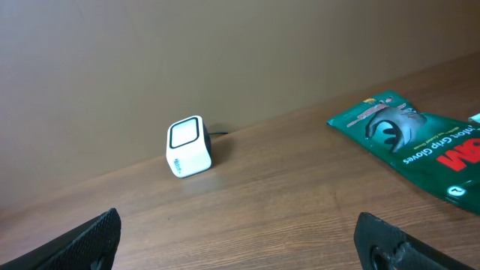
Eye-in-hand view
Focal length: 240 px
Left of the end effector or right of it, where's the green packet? right
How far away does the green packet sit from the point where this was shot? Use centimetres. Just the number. 33.0
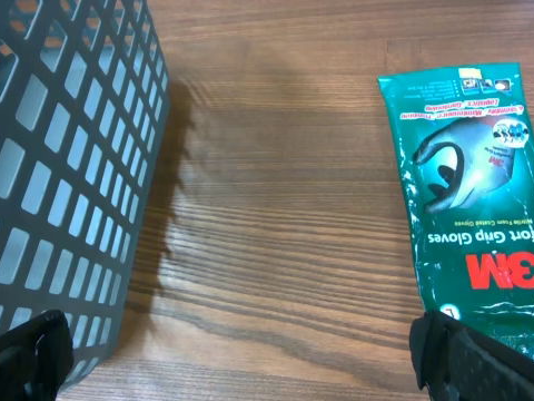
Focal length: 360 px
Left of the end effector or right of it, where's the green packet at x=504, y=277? right
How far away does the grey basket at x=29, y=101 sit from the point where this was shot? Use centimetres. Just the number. 17.8
